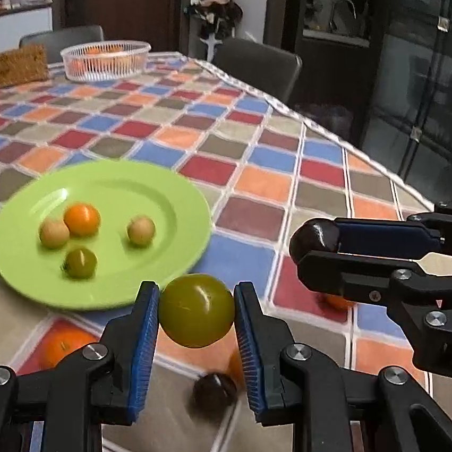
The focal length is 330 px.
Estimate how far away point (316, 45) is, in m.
1.98
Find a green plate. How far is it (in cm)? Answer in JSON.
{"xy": [168, 198], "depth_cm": 35.3}
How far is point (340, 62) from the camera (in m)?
2.15
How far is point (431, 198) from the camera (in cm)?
115.4
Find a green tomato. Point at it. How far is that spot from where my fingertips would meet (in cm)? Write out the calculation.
Where the fingertips would meet: at (195, 293), depth ≈ 13.1 cm
Green tomato: at (197, 310), depth ≈ 11.0 cm
Ahead = object depth − fingertip depth = 11.0 − 13.1 = -2.1 cm
Right of the fingertips ≈ 0.1 cm
Down from the fingertips ≈ 0.1 cm
Total distance = √(ahead² + right² + down²) = √((-2.1)² + 0.1² + 0.1²) = 2.1 cm
